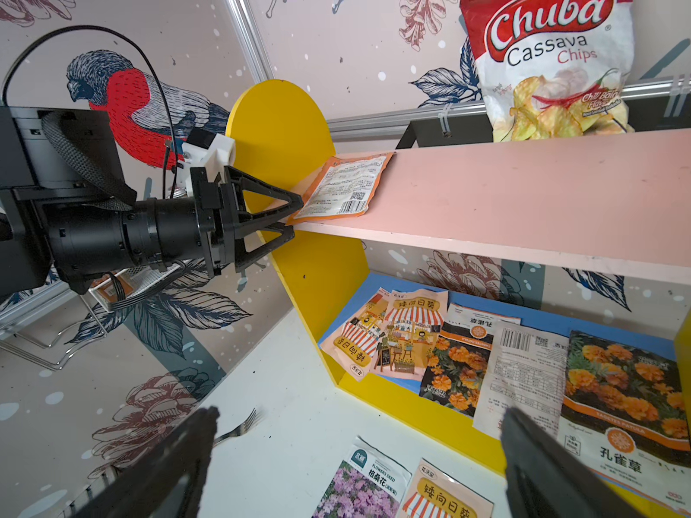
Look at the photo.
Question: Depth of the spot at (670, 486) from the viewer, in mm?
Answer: 275 millimetres, roughly.

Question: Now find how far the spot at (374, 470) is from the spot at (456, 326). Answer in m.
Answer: Roughly 0.266 metres in a straight line.

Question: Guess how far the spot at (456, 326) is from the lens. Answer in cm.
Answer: About 48.4 centimetres from the camera.

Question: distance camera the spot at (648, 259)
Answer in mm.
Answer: Close to 171 millimetres.

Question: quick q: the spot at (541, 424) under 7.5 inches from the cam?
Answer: no

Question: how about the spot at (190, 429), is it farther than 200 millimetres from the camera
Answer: no

